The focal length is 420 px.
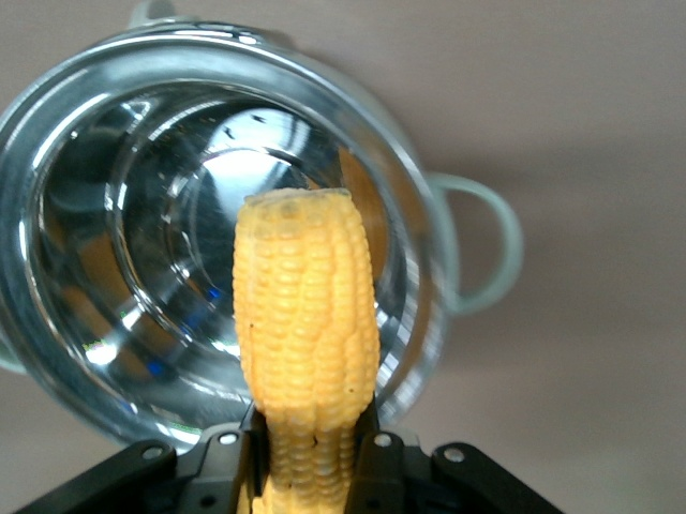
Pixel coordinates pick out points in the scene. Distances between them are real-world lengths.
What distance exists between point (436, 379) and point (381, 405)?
181 mm

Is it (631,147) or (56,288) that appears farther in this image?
(631,147)

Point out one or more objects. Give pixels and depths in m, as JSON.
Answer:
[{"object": "corn", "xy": [306, 322], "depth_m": 0.120}]

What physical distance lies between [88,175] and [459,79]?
0.249 metres

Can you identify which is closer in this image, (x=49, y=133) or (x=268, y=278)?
(x=268, y=278)

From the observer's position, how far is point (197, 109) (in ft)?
0.838

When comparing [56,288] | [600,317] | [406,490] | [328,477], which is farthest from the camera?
[600,317]

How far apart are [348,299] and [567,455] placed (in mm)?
395

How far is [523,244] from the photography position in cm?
32.8

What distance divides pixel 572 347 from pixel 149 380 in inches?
13.26

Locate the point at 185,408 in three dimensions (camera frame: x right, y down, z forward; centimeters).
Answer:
(-9.9, 9.3, 25.6)

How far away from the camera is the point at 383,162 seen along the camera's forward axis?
0.590 ft

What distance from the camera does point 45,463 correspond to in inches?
17.47

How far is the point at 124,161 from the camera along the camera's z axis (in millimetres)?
266

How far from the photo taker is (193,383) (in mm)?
277

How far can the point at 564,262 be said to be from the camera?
332 millimetres

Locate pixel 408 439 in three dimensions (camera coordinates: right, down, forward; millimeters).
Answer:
(19, 54, 124)

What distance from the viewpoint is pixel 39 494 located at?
462 millimetres
